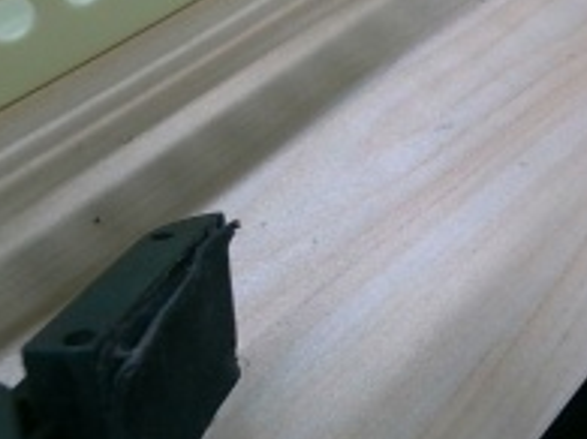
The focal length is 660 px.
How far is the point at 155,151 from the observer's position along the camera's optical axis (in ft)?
0.47

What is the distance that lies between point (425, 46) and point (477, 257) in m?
0.06

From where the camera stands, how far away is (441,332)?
12.5 cm

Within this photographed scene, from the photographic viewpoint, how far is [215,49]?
0.15 meters

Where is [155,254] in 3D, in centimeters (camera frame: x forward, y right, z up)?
(8.6, -1.7, -0.4)

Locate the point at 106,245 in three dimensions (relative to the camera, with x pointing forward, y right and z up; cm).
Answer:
(13.2, -3.4, -0.5)

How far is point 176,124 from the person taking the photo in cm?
14.5

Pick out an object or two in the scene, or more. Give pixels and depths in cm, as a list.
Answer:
- basket wall [10, 7]: 12.7 cm

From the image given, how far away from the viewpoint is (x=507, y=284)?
0.425ft

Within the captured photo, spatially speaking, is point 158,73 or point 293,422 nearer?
point 293,422

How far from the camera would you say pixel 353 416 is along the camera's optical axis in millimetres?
117

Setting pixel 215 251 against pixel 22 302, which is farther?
pixel 22 302

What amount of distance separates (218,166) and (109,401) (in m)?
0.08

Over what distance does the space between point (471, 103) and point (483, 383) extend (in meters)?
0.07

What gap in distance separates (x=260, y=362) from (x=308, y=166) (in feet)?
0.14

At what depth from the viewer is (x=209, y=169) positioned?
0.14 m

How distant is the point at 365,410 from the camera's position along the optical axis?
118 mm

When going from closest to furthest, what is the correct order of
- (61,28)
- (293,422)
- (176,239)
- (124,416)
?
(124,416)
(176,239)
(293,422)
(61,28)
